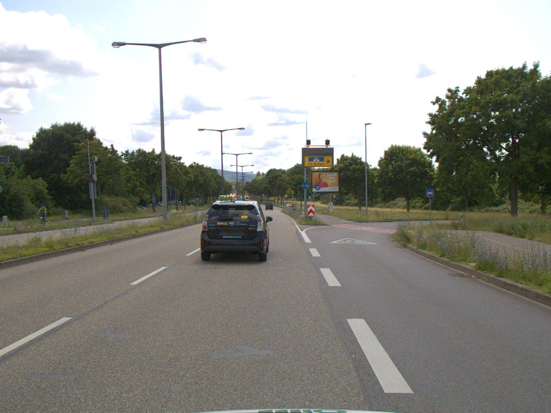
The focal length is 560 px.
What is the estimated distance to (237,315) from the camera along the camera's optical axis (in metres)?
7.47

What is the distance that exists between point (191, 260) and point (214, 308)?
22.2 feet

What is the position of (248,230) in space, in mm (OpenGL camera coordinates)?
(-654, -547, -13596)

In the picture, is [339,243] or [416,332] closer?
[416,332]

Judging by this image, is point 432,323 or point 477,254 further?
point 477,254

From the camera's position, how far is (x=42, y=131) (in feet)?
244

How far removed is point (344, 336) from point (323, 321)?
847 millimetres

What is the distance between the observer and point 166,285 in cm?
999

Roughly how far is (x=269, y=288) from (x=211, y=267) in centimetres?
339

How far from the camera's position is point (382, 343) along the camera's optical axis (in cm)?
606

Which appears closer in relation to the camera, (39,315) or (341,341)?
(341,341)

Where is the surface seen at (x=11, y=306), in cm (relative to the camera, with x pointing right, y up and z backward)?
(-377, -136, -794)

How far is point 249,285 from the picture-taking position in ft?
33.2

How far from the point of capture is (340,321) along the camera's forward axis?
7190 millimetres

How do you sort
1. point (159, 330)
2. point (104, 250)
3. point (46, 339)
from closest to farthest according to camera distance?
point (46, 339) → point (159, 330) → point (104, 250)

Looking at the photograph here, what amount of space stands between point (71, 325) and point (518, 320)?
5721mm

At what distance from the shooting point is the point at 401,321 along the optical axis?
717cm

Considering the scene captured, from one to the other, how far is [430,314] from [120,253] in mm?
10544

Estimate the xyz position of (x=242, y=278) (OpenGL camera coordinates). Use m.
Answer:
(-0.66, -1.37, -11.15)

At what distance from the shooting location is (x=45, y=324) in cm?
682

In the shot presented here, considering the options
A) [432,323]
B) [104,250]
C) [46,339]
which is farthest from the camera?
[104,250]

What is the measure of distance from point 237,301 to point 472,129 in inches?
1471

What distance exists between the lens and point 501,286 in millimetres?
10594
